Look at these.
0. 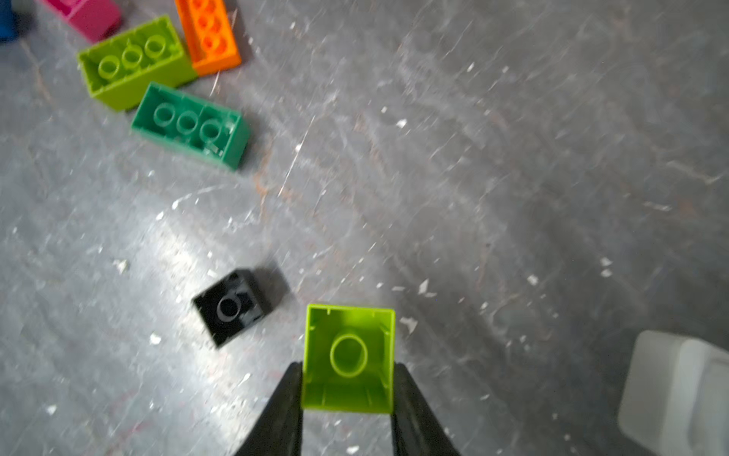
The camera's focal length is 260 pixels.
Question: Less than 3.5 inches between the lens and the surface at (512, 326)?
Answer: No

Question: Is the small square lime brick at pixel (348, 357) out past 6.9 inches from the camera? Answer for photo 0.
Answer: No

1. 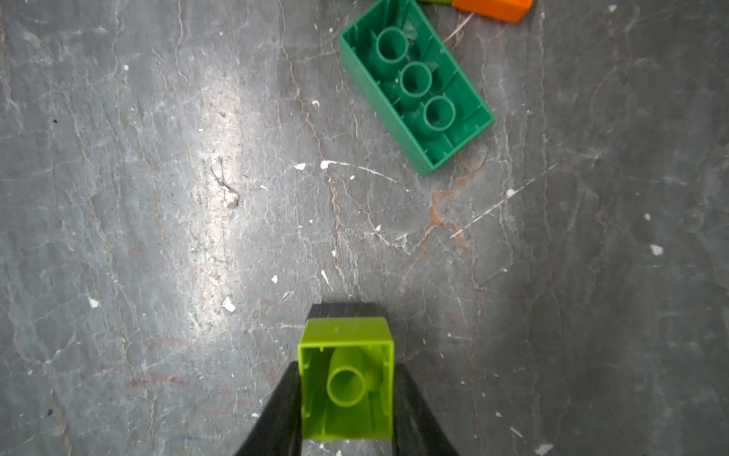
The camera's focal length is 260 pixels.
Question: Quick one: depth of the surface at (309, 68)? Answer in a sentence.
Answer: The surface at (309, 68) appears at a camera distance of 4.9 inches.

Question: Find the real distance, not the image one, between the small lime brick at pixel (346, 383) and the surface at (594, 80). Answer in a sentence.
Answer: The straight-line distance between the small lime brick at pixel (346, 383) and the surface at (594, 80) is 6.7 inches.

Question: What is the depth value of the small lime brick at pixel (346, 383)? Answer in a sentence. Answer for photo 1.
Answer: Judging by eye, the small lime brick at pixel (346, 383) is 3.5 inches from the camera.

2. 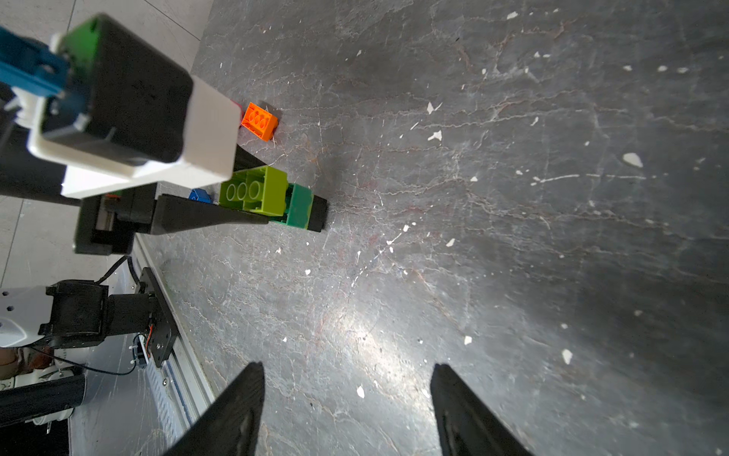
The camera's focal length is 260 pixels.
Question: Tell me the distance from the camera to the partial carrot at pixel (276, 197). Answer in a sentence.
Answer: Looking through the camera, the partial carrot at pixel (276, 197) is about 7.9 inches away.

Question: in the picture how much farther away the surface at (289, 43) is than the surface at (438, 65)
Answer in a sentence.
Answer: Behind the surface at (438, 65), at a greater camera distance, sits the surface at (289, 43), by 5.2 inches.

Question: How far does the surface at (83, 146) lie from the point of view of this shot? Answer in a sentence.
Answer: In camera coordinates, the surface at (83, 146) has a depth of 2.9 inches.

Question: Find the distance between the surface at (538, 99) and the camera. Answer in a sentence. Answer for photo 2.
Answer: The surface at (538, 99) is at a depth of 6.6 inches.

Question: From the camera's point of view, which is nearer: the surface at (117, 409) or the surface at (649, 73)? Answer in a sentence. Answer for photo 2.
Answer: Between the surface at (117, 409) and the surface at (649, 73), the one more in the foreground is the surface at (649, 73).

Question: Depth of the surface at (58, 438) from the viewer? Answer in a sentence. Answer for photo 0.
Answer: The estimated depth of the surface at (58, 438) from the camera is 6.2 inches.

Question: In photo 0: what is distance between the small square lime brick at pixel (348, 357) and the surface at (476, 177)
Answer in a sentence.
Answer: From the small square lime brick at pixel (348, 357) to the surface at (476, 177) it is 6.0 inches.

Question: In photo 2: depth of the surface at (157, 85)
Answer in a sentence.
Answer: The surface at (157, 85) has a depth from the camera of 3.1 inches.

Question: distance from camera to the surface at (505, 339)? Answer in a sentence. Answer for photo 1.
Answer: The surface at (505, 339) has a depth from the camera of 5.2 inches.

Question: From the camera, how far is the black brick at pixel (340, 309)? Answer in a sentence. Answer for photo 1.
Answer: The black brick at pixel (340, 309) sits 5.2 inches from the camera.

